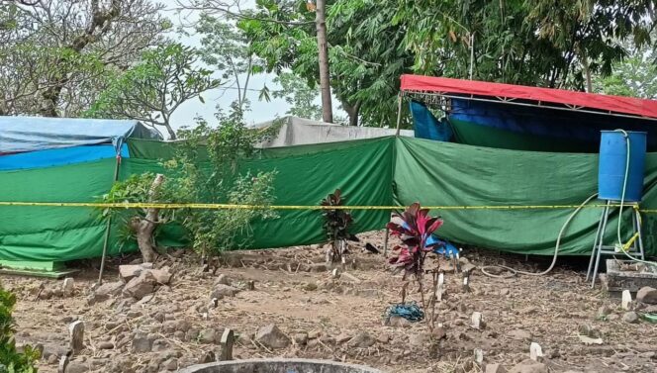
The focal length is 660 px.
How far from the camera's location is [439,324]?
5.62 m

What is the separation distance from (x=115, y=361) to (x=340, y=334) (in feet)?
5.38

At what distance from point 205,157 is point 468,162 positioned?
11.3ft

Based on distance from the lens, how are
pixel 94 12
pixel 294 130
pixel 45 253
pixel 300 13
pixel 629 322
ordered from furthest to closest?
pixel 300 13 > pixel 94 12 > pixel 294 130 > pixel 45 253 > pixel 629 322

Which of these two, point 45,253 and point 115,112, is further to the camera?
point 115,112

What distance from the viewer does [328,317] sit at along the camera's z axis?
235 inches

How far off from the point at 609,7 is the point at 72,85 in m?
10.1

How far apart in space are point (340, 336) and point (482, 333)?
124cm

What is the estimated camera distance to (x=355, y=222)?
9.12 metres

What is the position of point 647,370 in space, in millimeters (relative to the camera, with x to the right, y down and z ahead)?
(2313, 1334, 4809)

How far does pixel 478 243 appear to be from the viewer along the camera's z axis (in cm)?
878

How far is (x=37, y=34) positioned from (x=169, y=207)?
23.6ft

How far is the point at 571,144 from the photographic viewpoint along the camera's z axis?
32.3 ft

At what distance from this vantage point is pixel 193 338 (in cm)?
504

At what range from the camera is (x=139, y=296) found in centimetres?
645

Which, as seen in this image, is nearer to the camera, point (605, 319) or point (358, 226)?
point (605, 319)

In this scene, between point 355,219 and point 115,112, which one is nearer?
point 355,219

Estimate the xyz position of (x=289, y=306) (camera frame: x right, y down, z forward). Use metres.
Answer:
(-0.38, 1.15, 6.37)

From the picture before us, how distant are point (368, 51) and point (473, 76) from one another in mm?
4079

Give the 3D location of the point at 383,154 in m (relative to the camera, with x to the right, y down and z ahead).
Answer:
(0.78, -0.45, 9.38)

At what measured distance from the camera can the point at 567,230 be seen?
8.23 m

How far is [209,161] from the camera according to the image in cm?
833

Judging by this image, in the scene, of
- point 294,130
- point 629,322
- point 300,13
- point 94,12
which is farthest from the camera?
point 300,13
